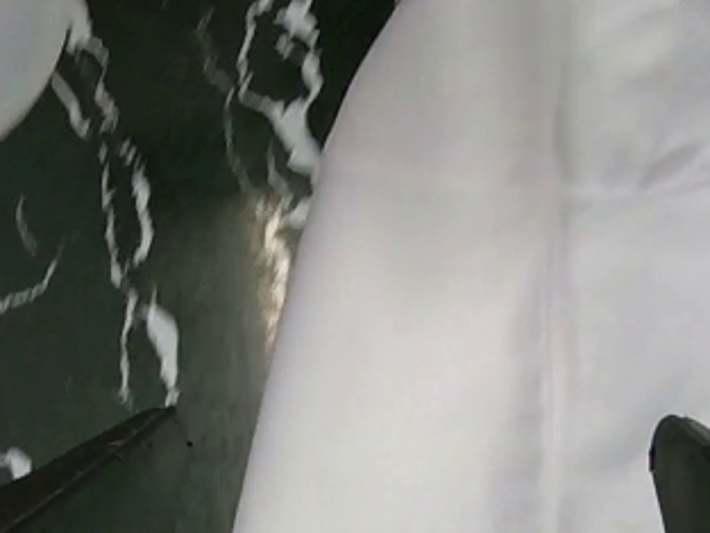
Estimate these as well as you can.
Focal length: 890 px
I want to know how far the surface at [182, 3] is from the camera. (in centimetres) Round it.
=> Roughly 26 cm.
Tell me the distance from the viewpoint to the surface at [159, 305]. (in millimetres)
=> It's about 285 mm away.
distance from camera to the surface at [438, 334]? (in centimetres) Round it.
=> 26 cm from the camera.
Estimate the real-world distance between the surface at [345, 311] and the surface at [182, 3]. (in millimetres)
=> About 100 mm, straight-line.
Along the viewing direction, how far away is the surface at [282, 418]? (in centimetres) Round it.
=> Estimated at 28 cm.
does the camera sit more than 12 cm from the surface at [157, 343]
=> yes
